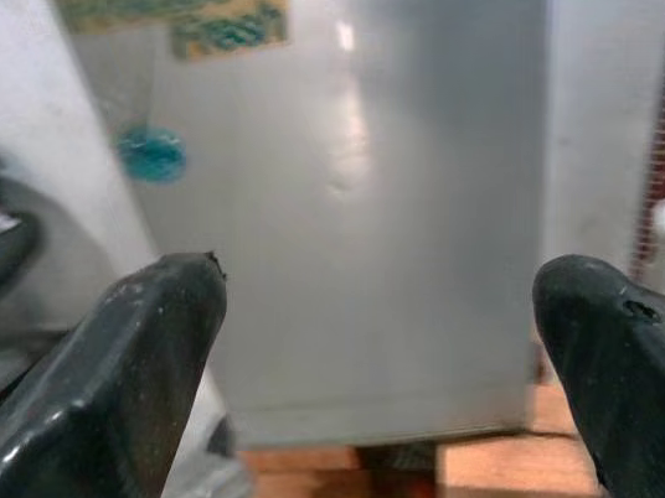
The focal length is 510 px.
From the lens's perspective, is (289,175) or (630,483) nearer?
(630,483)

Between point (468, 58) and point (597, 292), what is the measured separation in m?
0.429

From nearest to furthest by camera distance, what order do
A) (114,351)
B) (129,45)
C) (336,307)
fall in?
(114,351), (129,45), (336,307)

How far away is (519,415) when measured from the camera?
0.724 metres

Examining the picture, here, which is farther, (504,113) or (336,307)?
(336,307)

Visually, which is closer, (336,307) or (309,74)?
(309,74)

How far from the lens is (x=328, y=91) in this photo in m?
0.477

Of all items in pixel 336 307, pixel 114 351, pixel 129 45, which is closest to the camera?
pixel 114 351

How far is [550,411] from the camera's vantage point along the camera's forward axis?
757mm

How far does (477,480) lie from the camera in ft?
2.306

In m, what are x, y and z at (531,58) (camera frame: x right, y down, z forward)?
(0.185, -0.177, 0.459)

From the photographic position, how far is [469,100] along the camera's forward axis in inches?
18.86

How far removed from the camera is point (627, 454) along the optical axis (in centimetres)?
7.1

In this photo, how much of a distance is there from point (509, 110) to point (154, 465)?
48.5 centimetres

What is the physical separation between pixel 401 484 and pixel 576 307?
2.986 ft

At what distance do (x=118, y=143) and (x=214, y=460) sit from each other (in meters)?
0.745

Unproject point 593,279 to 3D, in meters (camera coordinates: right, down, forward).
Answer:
(0.044, 0.005, 0.083)

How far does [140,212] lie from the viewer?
55.9 cm

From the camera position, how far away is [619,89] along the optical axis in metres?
0.858

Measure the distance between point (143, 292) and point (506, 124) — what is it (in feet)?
1.572

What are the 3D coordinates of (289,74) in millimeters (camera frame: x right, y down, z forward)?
(-40, -163, 471)

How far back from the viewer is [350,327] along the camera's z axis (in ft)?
2.062

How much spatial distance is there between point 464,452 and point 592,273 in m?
0.734
